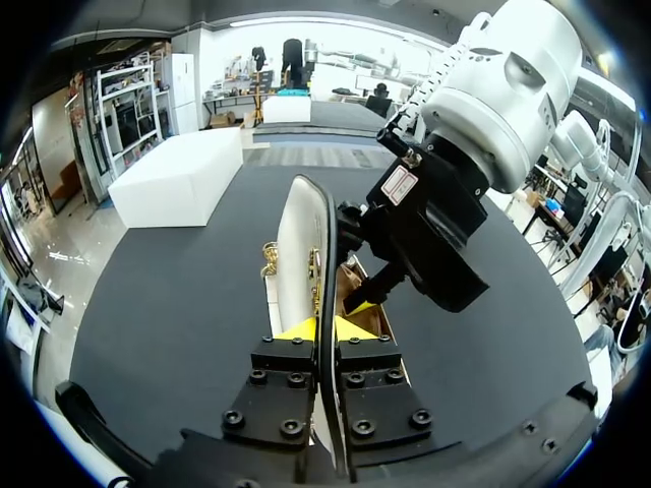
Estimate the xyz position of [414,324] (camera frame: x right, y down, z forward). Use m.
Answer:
(0.152, 0.141, 0.326)

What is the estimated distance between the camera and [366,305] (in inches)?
8.63

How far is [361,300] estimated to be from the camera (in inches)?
8.26

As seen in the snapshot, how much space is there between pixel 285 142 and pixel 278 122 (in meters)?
0.322

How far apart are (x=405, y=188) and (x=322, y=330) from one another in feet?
0.357

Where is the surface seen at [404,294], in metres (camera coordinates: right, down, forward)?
(0.146, 0.097, 0.373)

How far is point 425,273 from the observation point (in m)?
0.116

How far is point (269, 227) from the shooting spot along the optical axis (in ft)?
1.576

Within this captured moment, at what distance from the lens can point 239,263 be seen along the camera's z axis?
0.396 meters

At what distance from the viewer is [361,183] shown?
67.1 cm

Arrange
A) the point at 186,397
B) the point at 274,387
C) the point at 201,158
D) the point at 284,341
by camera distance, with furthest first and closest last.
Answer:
the point at 201,158 > the point at 186,397 > the point at 284,341 > the point at 274,387

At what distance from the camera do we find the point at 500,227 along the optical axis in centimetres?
57.9

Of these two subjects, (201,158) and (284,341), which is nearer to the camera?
(284,341)

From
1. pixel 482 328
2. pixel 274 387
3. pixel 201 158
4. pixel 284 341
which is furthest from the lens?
pixel 201 158

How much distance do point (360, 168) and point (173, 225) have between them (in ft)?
2.122

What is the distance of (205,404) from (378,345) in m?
0.289

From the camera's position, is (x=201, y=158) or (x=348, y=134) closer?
(x=201, y=158)

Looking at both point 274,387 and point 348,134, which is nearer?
point 274,387

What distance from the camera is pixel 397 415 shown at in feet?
0.158

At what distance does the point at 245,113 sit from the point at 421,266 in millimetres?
5263

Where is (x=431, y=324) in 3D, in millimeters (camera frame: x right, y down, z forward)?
(187, 145, 325)

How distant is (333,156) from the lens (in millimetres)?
833

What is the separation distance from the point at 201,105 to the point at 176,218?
4987 mm
